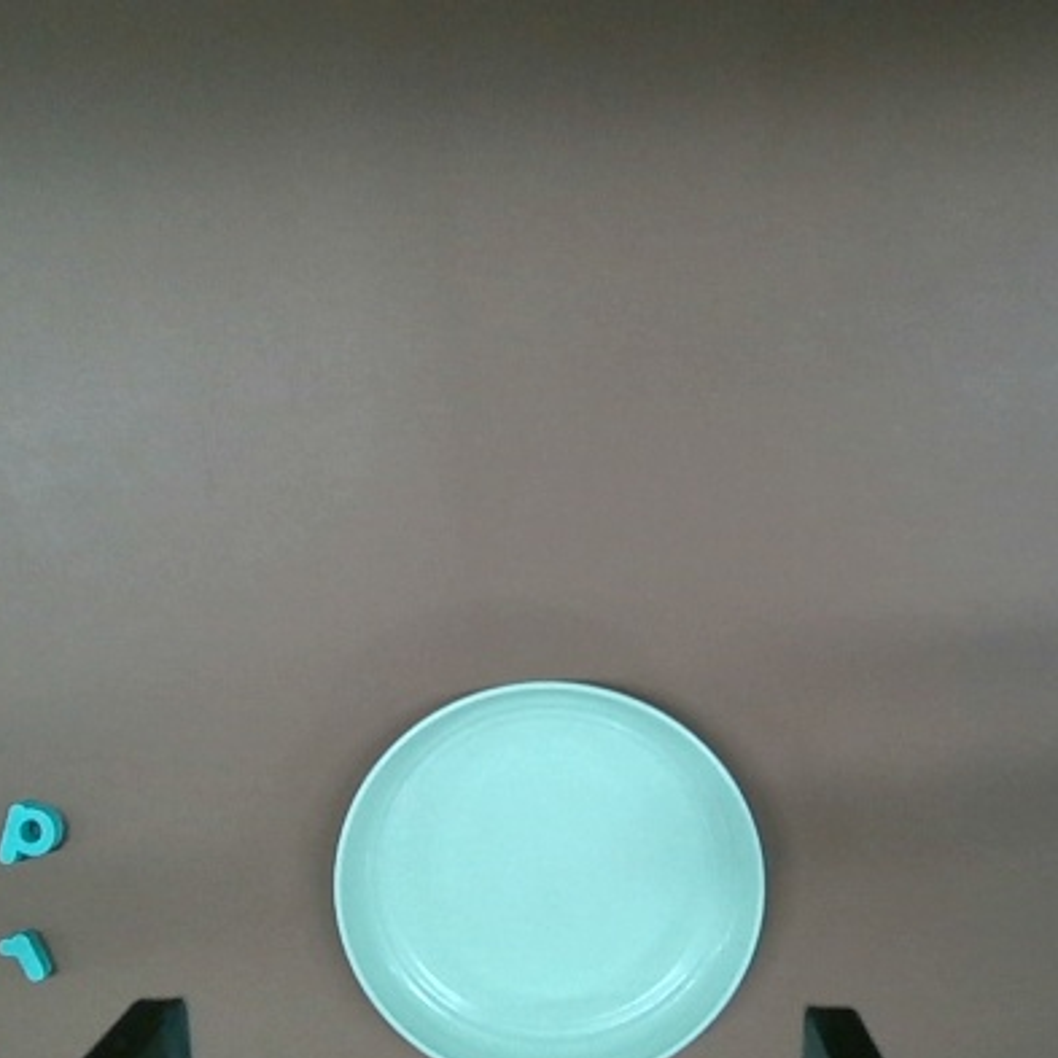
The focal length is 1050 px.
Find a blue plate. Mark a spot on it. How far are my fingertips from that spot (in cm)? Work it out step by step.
Where the fingertips would meet: at (506, 1029), depth ~ 16.4 cm
Blue plate: at (553, 873), depth ~ 50.1 cm
Forward = object depth - fingertip depth = 50.1 - 16.4 = 33.7 cm
Right of the fingertips ~ 0.0 cm
Down from the fingertips ~ 4.8 cm
Distance = sqrt(forward**2 + right**2 + down**2) = sqrt(33.7**2 + 0.0**2 + 4.8**2) = 34.0 cm
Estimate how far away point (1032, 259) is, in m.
0.461
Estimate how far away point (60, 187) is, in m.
0.461
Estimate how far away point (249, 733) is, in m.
0.497
